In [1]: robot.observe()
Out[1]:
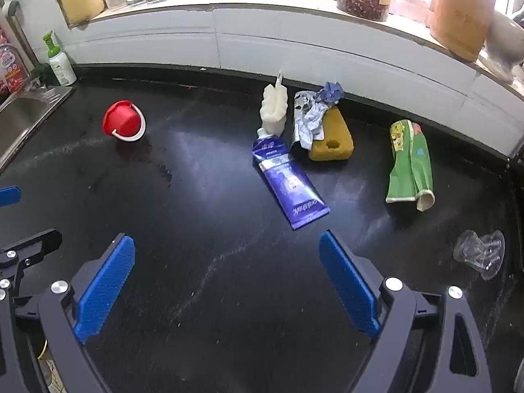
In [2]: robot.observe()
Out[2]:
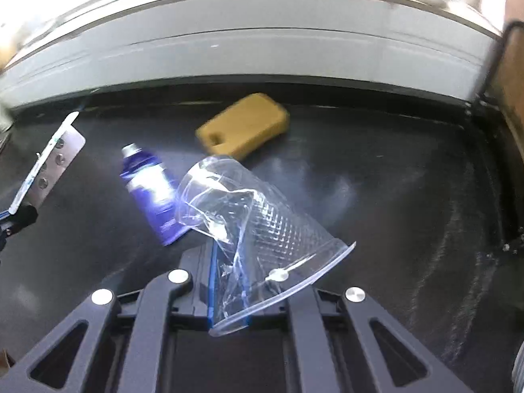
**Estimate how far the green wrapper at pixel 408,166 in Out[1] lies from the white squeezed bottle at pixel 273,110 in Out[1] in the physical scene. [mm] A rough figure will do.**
211 millimeters.

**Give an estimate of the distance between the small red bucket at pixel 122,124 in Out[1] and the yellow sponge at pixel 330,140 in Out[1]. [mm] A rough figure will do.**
321 millimeters.

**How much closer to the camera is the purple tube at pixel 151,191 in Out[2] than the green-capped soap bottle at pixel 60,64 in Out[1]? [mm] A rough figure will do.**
248 millimeters.

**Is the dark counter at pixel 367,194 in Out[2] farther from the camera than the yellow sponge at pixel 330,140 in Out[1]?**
No.

